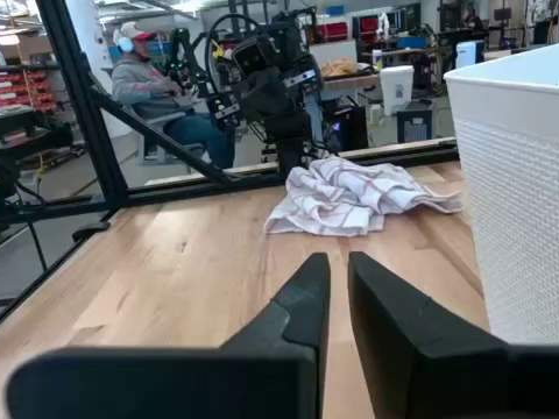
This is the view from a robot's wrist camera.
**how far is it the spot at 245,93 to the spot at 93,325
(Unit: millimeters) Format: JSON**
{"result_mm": 386}

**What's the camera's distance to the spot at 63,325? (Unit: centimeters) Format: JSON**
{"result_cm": 45.3}

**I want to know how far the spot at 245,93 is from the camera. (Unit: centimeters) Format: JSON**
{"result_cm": 59.7}

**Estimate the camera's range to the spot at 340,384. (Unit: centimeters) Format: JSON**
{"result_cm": 31.2}

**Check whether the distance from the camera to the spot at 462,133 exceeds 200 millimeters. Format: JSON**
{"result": true}

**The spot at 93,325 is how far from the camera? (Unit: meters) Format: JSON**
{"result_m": 0.447}

